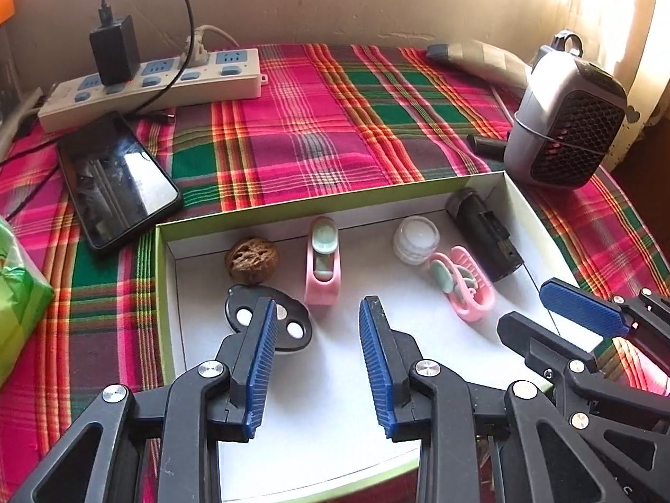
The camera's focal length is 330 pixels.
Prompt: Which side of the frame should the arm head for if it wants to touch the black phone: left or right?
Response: left

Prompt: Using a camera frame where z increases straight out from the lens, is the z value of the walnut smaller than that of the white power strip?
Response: yes

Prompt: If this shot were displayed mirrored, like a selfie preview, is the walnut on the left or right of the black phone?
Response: left

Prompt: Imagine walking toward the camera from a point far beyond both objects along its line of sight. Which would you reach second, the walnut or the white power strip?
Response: the walnut

